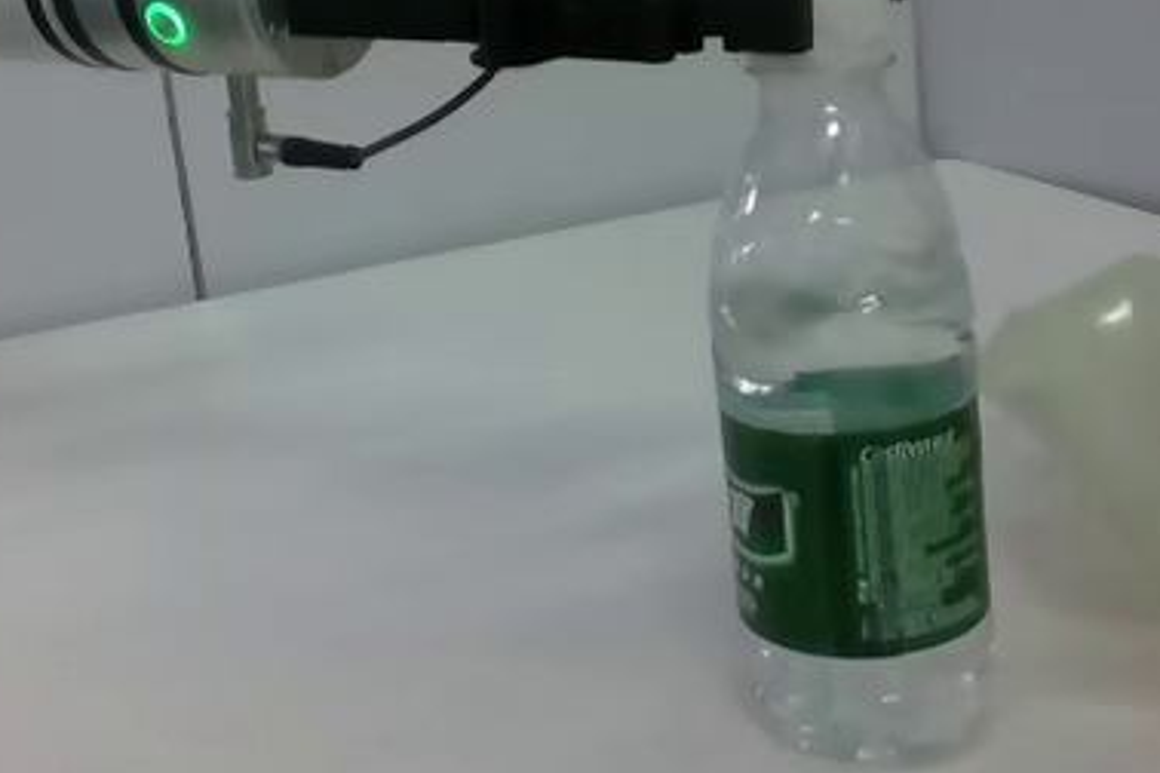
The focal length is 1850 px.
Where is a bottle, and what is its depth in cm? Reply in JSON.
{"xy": [839, 271], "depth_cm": 41.1}
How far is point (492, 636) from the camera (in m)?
0.513
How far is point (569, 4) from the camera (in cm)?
43.5
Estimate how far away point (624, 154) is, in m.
0.986
